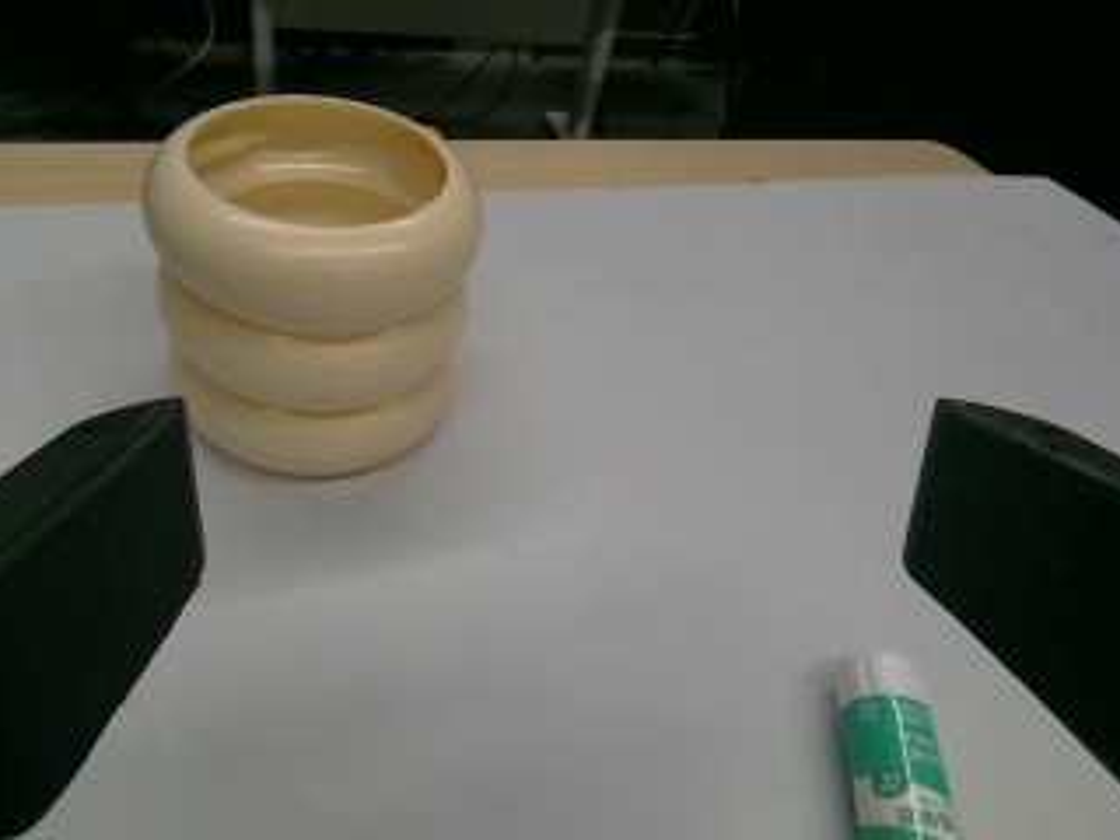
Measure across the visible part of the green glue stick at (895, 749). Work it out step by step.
Actual span ~ 2.5 cm
Edges: (847, 759), (936, 741)
Span in the image = sqrt((936 - 847)**2 + (759 - 741)**2) = 91 px
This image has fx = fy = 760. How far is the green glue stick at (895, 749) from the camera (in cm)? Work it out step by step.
Distance from the camera = focal length * actual span / span in the image = 760 * 2.5 / 91 = 20.9 cm
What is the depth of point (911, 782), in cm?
20.5
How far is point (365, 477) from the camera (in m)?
0.28
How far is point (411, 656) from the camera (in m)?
0.23
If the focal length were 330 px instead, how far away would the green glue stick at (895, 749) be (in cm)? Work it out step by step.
Distance from the camera = focal length * actual span / span in the image = 330 * 2.5 / 91 = 9.1 cm
